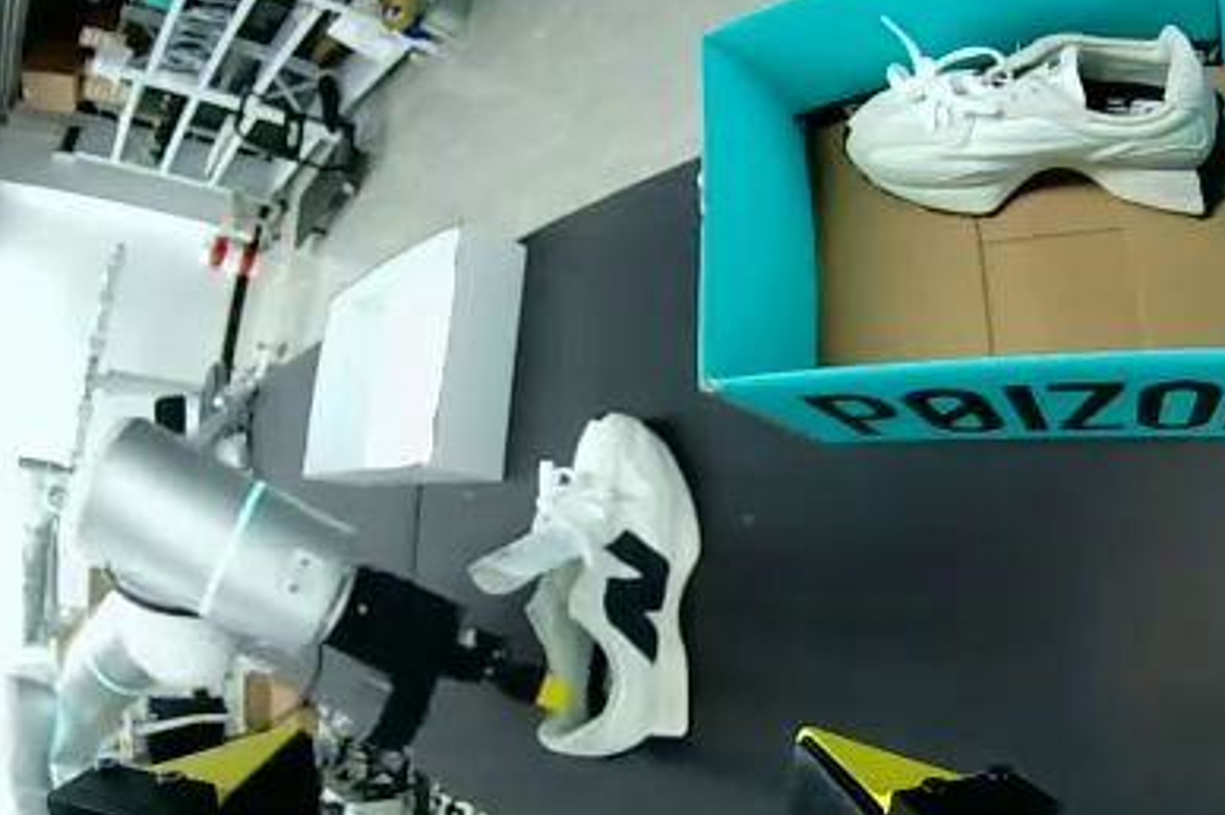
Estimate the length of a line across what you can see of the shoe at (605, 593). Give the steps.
Physical size ≈ 25.0 cm
Endpoints: (551, 465), (665, 735)
Apparent size = √((665 - 551)² + (735 - 465)²) = 293 px
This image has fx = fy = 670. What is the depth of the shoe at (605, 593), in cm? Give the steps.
Depth = focal length × physical size / apparent size = 670 × 25.0 / 293 = 57.2 cm
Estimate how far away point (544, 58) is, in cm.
217.3
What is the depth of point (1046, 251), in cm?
34.3
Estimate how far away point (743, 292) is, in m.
0.402
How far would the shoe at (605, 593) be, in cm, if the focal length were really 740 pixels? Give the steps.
Depth = focal length × physical size / apparent size = 740 × 25.0 / 293 = 63.1 cm
